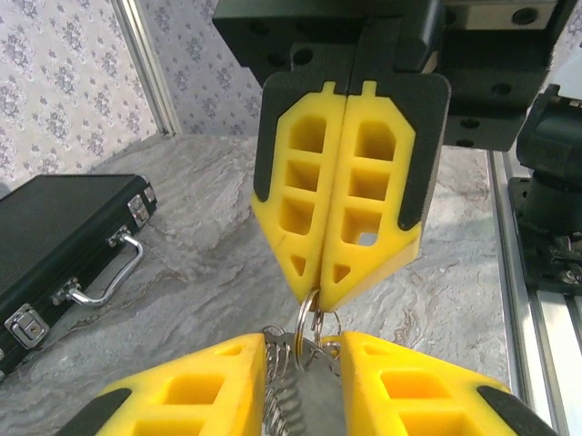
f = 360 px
Quick one: the spot at pixel (430, 49) nearer the lens than the spot at pixel (42, 254)? True or false?
Answer: true
In this picture, how far from the camera is the spot at pixel (66, 371), in millimeters?
Answer: 330 mm.
Estimate the camera's range to the spot at pixel (359, 222). Report lengths in millimeters.
Answer: Around 104 mm.
